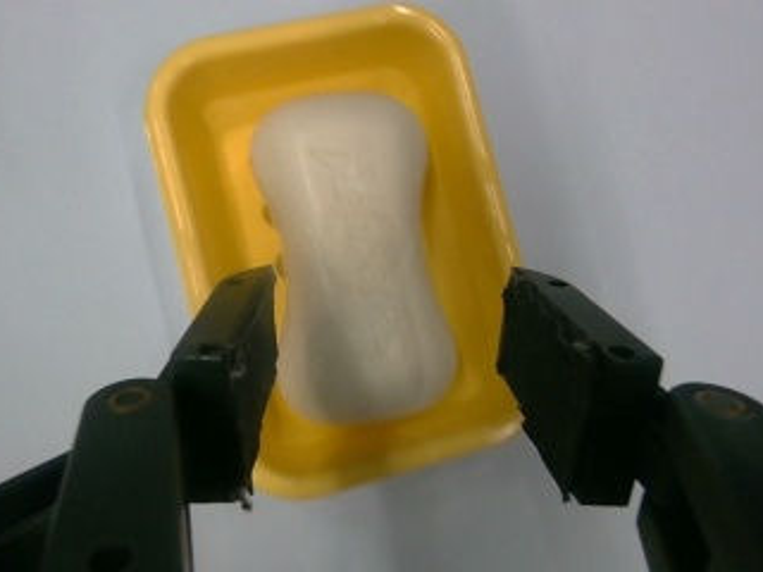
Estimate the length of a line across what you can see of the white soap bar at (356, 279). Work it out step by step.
True span ≈ 8.7 cm
Endpoints: (334, 96), (374, 421)
Apparent span = √((374 - 334)² + (421 - 96)²) = 327 px
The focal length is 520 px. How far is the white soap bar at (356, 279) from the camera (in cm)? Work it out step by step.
Depth = focal length · true span / apparent span = 520 · 8.7 / 327 = 13.8 cm
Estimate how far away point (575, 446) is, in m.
0.071
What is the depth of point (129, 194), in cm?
17.0
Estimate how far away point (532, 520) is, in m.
0.179
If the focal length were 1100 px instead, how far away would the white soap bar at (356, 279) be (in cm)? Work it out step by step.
Depth = focal length · true span / apparent span = 1100 · 8.7 / 327 = 29.3 cm
